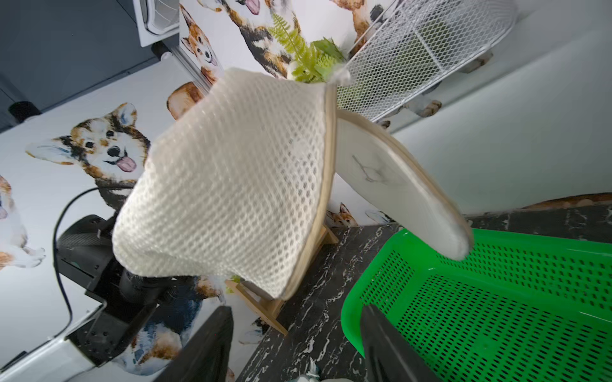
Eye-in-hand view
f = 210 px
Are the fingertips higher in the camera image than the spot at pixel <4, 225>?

No.

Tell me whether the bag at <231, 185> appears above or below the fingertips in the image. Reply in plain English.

The bag at <231, 185> appears above the fingertips in the image.

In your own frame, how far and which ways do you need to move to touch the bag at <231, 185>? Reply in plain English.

Approximately 1.4 inches to the left, 1.6 inches up and 1.6 inches forward.

